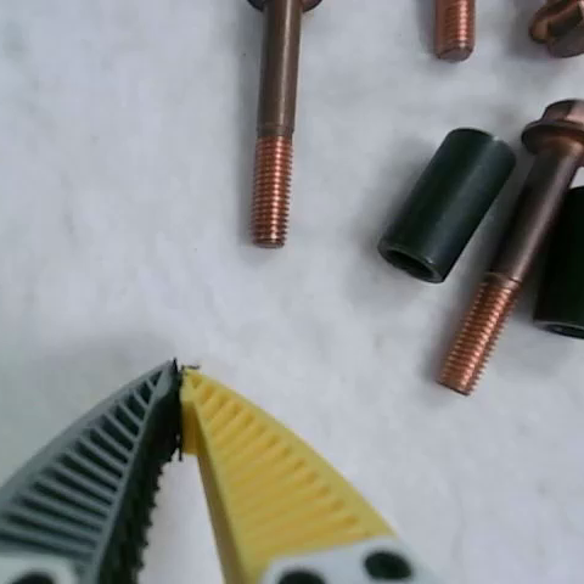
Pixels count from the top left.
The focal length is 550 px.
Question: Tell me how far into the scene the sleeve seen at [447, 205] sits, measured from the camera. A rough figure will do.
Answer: About 13 cm

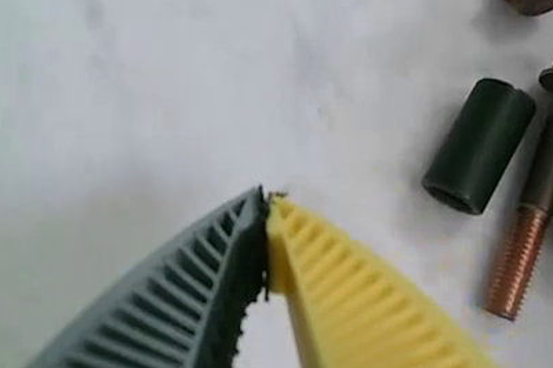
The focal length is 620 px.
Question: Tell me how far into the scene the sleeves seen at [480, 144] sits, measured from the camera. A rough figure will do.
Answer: About 16 cm

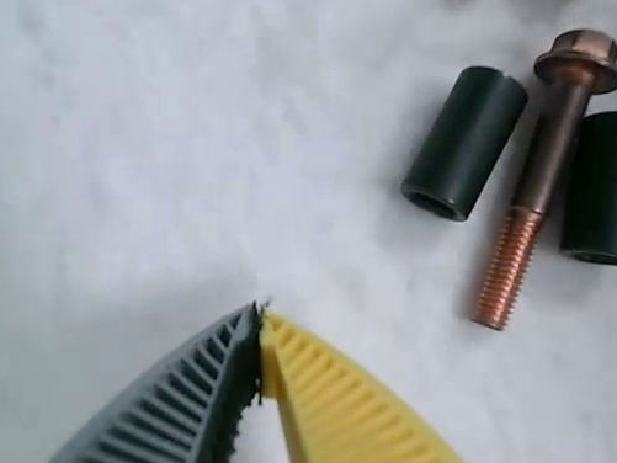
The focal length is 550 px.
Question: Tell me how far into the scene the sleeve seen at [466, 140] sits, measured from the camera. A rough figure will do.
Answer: About 13 cm

